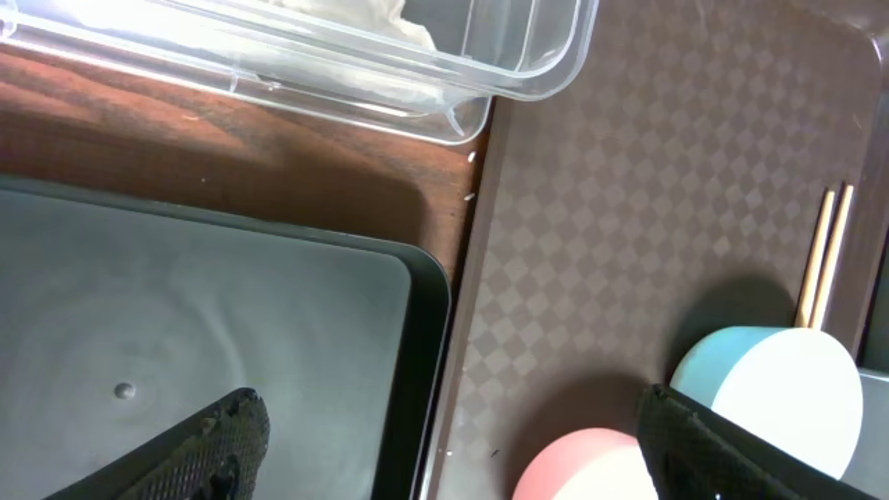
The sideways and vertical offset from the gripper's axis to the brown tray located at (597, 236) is 8.9 cm to the right and 3.7 cm down.
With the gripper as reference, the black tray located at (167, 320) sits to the left.
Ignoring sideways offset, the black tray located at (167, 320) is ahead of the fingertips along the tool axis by 10.2 cm.
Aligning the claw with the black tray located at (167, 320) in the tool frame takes 13.0 cm to the left and 4.9 cm down.
